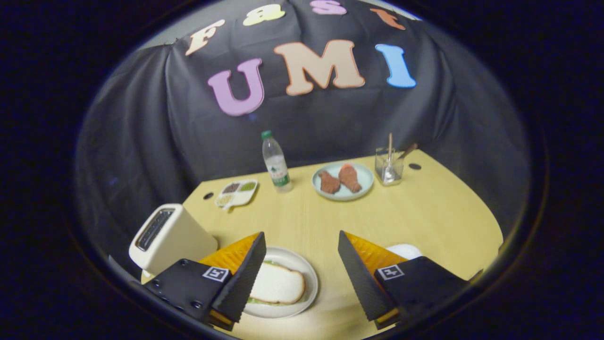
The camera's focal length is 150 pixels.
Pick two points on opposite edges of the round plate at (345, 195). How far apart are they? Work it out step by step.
Actual size ≈ 20.8 cm
Edge pixels: (312, 181), (373, 181)
Size in pixels = 373 − 312 = 61 px
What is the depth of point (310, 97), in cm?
57.5
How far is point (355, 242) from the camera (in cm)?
11.4
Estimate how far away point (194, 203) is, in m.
0.55
